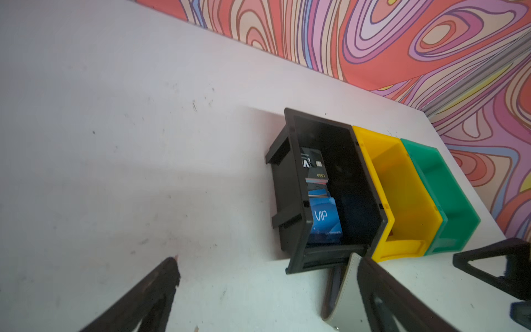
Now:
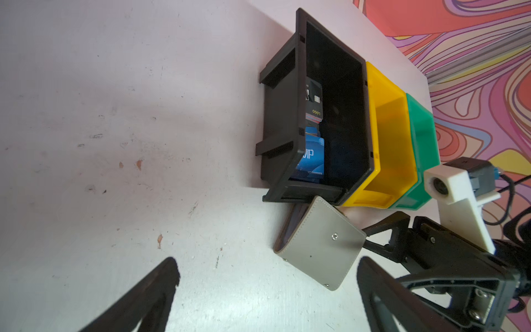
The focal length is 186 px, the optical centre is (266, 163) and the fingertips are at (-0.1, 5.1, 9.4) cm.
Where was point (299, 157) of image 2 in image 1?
[309, 226]
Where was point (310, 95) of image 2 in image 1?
[311, 162]
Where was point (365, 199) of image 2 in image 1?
[393, 250]
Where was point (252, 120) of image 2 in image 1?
[265, 196]
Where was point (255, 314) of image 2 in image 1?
out of view
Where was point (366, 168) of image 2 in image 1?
[380, 220]
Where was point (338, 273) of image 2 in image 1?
out of view
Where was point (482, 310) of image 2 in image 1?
out of view
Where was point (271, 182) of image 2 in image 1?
[291, 253]
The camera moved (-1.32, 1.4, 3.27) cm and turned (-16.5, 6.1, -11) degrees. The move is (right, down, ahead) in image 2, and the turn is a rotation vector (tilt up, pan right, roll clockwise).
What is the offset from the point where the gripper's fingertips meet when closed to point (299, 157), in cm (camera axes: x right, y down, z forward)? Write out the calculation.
Same point in image 1: (309, 226)
Lens distortion: small
Corrected for the turn = (309, 226) rotated by (16.5, -6.1, 11) degrees = (280, 175)
Disparity in x = 280 - 299 = -19 px
Pixels from centre = 280 - 266 = 14 px
Depth = (focal length * move right - pixels from centre * move ahead) / disparity = (186 * (-1.32) - 14 * 3.27) / (-19) = (-245.52 - 45.78) / (-19) = -291.3 / (-19) = 15.3 cm
Right of the camera = (x - centre x) * depth / focal length = (299 - 266) * 15.3 / 186 = 2.7 cm
Down from the camera = (y - centre y) * depth / focal length = (157 - 163) * 15.3 / 186 = -0.5 cm
Offset = (right, down, depth) - fingertips = (2.7, -0.5, 15.3) - (-0.1, 5.1, 9.4) = (2.8, -5.6, 5.9) cm
If I closed now, would that point be between the fingertips? no
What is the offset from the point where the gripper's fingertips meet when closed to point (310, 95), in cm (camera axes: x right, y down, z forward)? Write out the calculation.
Same point in image 1: (311, 162)
Lens distortion: small, but non-square pixels can throw off triangulation
Depth ~ 26.6 cm
Right of the camera ~ 6.2 cm
Down from the camera ~ -9.0 cm
Offset = (right, down, depth) - fingertips = (6.2, -9.0, 26.6) - (-0.1, 5.1, 9.4) = (6.3, -14.1, 17.2) cm
If I closed now, would that point be between the fingertips? no
